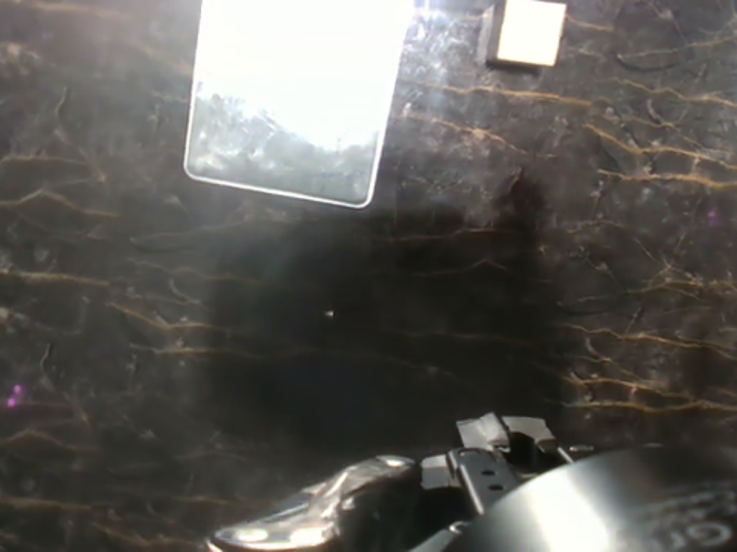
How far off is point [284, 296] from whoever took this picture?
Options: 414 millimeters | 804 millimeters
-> 414 millimeters
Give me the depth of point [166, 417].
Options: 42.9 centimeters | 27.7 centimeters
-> 42.9 centimeters
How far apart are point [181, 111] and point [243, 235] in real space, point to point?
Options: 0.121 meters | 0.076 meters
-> 0.076 meters
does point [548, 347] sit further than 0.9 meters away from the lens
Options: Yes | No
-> No
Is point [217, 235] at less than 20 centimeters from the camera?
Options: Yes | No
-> No
